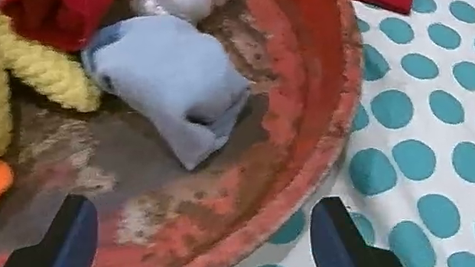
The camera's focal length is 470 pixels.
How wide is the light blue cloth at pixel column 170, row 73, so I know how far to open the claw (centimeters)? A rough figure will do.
5 cm
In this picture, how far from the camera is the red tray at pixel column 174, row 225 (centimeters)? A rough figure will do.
Somewhere near 20 cm.
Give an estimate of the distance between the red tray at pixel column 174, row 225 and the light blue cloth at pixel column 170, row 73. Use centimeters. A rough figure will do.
Approximately 7 cm.
